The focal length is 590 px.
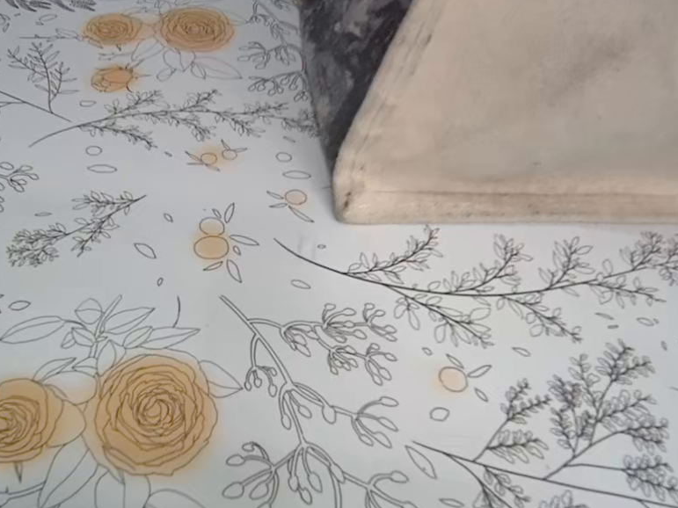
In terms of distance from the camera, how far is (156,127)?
0.841ft

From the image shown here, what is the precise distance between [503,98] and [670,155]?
6.9 centimetres

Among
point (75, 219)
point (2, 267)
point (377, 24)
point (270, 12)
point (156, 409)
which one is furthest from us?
point (270, 12)

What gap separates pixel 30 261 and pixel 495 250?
17.5cm

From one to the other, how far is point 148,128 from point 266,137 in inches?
2.05

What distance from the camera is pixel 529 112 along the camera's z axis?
8.64 inches

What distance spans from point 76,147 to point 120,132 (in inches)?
0.80

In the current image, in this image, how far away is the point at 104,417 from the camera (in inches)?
6.60

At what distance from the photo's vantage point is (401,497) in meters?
0.174

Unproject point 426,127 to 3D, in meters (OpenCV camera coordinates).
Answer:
(0.028, -0.040, 0.221)

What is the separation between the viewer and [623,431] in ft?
0.669

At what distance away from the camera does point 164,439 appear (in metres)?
0.168

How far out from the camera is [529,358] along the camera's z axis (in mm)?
215

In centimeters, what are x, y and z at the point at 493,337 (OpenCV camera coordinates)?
(5.1, 2.8, 21.8)

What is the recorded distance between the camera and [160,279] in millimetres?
205

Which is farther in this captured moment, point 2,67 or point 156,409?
point 2,67

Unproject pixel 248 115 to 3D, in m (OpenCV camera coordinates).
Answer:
(-0.043, -0.058, 0.273)

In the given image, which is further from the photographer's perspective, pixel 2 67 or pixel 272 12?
pixel 272 12

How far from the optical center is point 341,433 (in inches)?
7.19

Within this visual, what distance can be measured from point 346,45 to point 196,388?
0.159 metres

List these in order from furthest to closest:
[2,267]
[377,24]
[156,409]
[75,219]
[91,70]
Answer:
[91,70] → [377,24] → [75,219] → [2,267] → [156,409]

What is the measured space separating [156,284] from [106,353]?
1.24 inches

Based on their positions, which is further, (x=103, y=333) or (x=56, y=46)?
(x=56, y=46)
